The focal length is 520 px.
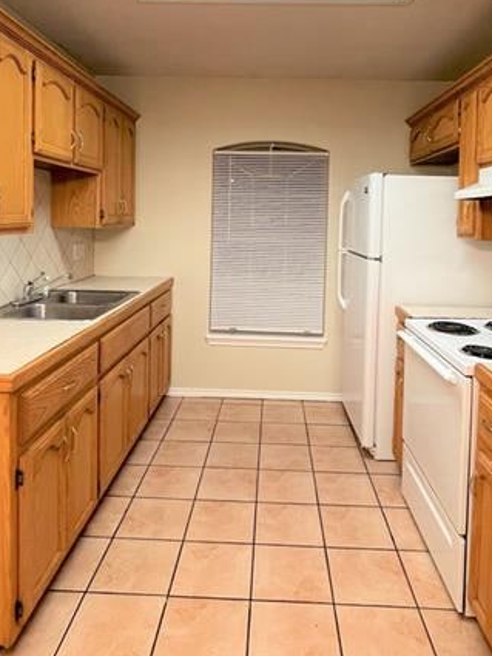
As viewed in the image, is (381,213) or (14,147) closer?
(14,147)

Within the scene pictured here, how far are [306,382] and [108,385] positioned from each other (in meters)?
1.95

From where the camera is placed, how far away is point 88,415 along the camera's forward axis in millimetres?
2327

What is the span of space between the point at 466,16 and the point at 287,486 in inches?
103

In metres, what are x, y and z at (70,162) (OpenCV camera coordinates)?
(-0.91, -0.87, 2.60)

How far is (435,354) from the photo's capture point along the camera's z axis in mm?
2179

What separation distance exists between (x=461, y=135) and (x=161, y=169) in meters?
2.20

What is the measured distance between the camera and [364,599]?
2.12 m

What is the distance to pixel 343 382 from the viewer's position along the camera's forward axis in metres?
3.89

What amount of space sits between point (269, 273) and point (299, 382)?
867 millimetres

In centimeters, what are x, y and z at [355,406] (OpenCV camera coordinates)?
(69, 46, 339)

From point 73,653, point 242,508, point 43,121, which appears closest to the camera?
point 73,653

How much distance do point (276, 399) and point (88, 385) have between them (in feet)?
6.91

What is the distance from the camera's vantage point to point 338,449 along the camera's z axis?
3.35 metres

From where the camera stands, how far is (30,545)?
1.85 metres

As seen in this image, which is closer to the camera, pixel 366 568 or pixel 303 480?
pixel 366 568

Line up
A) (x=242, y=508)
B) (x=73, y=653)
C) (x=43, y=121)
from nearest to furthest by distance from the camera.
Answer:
1. (x=73, y=653)
2. (x=43, y=121)
3. (x=242, y=508)

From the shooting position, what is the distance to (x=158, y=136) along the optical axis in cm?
380

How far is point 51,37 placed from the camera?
2917 mm

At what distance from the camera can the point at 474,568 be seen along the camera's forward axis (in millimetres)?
1934

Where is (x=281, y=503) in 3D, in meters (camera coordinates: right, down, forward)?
(0.18, 0.84, 2.76)

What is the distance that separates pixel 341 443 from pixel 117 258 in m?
2.12

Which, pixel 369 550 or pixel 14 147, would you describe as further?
pixel 369 550
